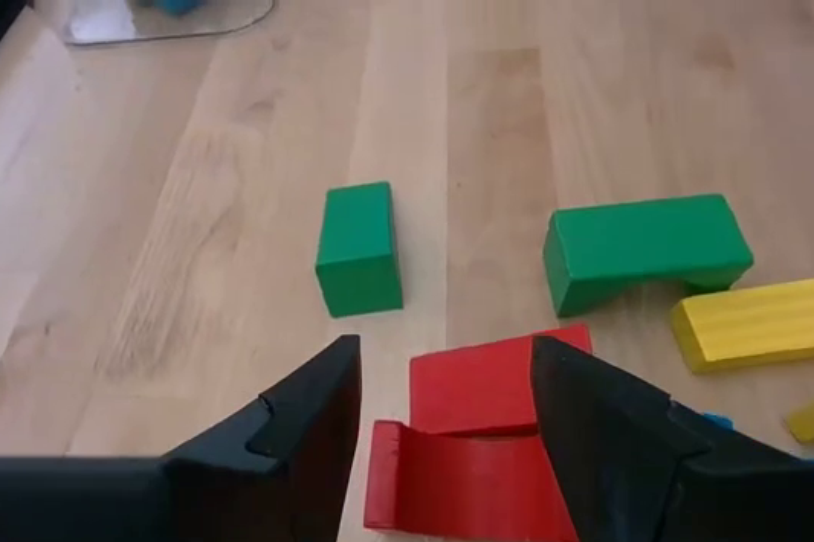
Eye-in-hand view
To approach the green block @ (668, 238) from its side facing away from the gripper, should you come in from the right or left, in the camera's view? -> right
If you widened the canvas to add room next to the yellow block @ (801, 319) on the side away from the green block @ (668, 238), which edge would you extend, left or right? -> right
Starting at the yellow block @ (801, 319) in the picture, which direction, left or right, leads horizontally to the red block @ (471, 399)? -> left
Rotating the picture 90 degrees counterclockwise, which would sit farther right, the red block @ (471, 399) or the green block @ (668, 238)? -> the red block
